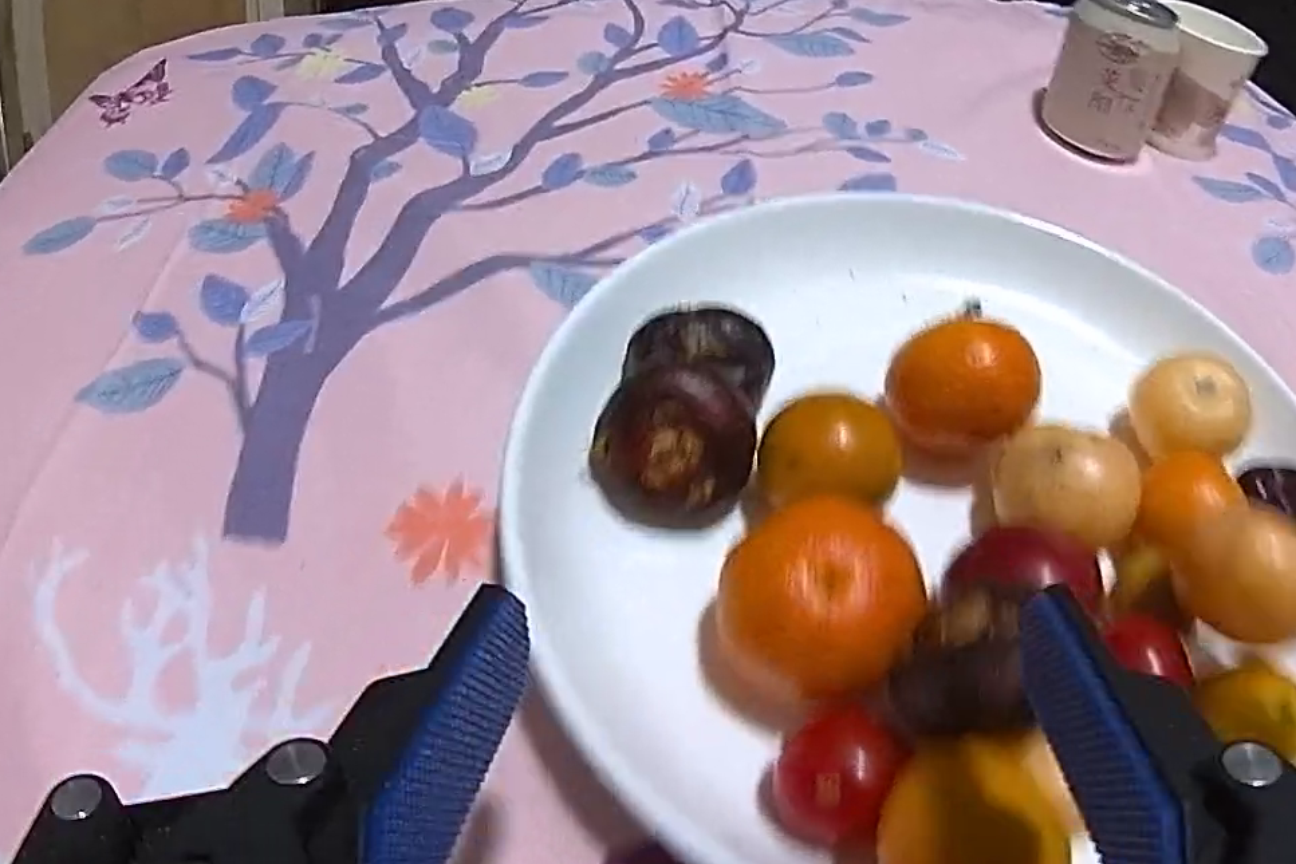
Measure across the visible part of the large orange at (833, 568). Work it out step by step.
Real size ~ 4.2 cm
Edge pixels: (778, 677), (865, 506)
Size in the image = sqrt((865 - 778)**2 + (677 - 506)**2) = 192 px
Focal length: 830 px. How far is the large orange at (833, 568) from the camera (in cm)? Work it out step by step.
Distance from the camera = focal length * real size / size in the image = 830 * 4.2 / 192 = 18.2 cm
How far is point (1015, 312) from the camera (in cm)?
29.7
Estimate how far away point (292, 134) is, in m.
0.344
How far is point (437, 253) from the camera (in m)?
0.293
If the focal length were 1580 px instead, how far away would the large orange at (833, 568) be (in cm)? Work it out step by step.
Distance from the camera = focal length * real size / size in the image = 1580 * 4.2 / 192 = 34.6 cm
